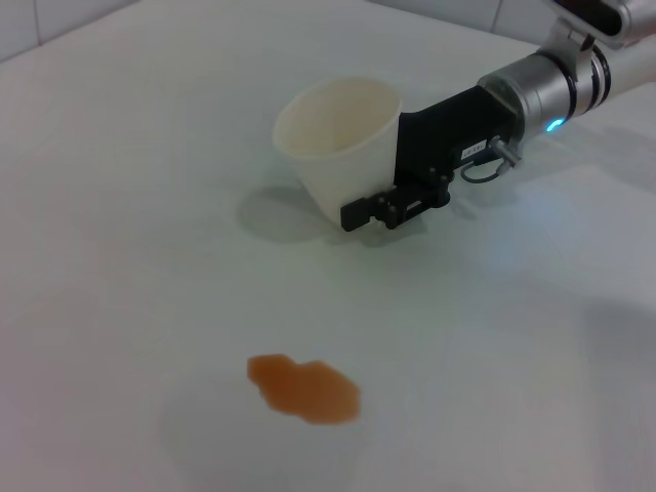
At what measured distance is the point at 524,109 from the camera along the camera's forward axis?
0.429 meters

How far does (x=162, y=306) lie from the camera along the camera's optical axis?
1.132 ft

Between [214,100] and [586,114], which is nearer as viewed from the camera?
[214,100]

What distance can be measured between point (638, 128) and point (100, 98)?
530 millimetres

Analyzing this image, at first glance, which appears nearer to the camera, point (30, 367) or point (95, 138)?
point (30, 367)

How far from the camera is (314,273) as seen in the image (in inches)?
15.35

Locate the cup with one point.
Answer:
[344, 144]

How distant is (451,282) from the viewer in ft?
1.334

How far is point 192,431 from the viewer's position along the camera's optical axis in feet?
0.947

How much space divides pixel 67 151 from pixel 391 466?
312mm

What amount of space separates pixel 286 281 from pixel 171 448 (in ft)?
0.425

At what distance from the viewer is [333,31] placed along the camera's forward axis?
0.733 metres

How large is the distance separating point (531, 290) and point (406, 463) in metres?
0.172

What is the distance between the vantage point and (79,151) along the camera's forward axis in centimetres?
44.9

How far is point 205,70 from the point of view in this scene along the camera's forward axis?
1.934 ft

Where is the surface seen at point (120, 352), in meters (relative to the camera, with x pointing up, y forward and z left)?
(-0.052, 0.316, 0.101)

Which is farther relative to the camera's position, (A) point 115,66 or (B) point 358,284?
(A) point 115,66

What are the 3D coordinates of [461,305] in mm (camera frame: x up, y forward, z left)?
(-36, 390, -88)
